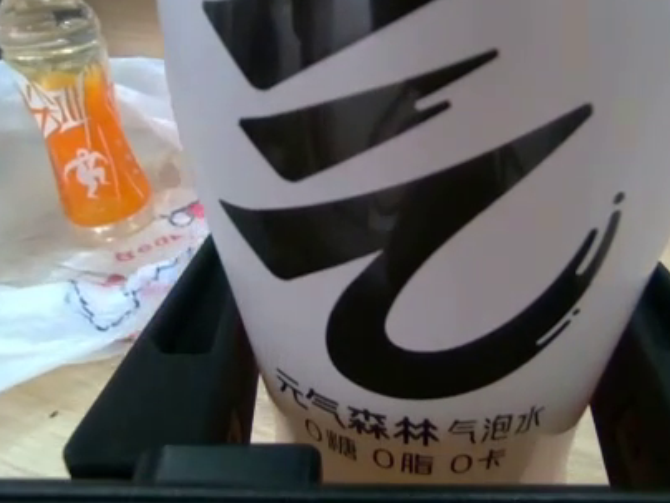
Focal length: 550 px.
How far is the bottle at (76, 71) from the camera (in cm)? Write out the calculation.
Real span ≈ 6.3 cm
Edge pixels: (22, 93), (107, 59)
Span in pixels = √((107 - 22)² + (93 - 59)²) = 92 px
Depth = focal length × real span / span in pixels = 550 × 6.3 / 92 = 37.7 cm
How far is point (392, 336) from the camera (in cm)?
6.7
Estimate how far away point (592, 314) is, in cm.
6.9
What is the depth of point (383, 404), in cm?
7.3
